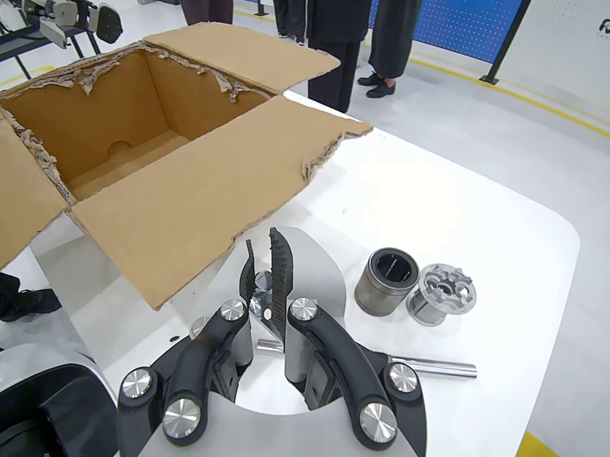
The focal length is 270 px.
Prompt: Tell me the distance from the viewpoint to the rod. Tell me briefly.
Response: About 26.3 cm from the camera.

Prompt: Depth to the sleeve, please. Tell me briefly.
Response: 25.6 cm from the camera.

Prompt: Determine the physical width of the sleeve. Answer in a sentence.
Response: I'd say 4.9 cm.

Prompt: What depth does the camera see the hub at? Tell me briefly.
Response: Roughly 26.0 cm from the viewpoint.

